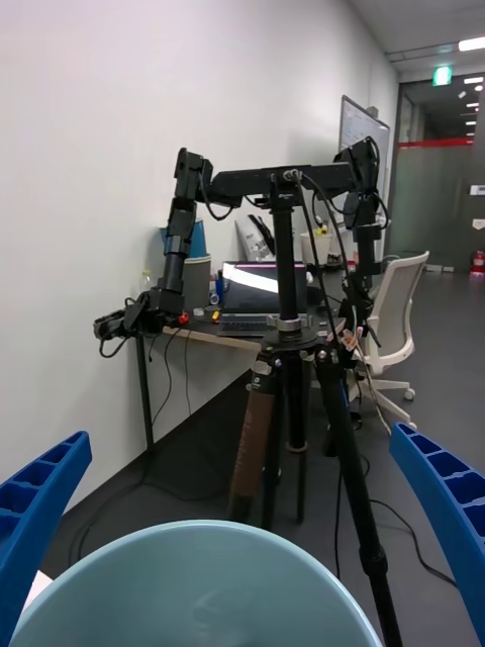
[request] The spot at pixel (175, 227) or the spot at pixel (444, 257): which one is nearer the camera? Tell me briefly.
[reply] the spot at pixel (175, 227)
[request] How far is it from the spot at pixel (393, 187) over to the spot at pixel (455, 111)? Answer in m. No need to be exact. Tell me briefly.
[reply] Best guess: 1.3 m.
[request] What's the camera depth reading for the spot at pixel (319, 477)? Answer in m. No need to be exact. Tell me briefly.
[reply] 1.8 m or so.
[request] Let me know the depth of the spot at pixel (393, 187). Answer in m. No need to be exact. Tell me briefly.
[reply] Around 6.3 m.
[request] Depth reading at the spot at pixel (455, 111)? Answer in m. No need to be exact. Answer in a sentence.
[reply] I'd estimate 5.6 m.
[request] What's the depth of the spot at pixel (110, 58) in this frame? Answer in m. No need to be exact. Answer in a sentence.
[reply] It's about 1.4 m away.
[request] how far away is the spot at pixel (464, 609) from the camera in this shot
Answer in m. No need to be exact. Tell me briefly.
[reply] About 1.2 m.
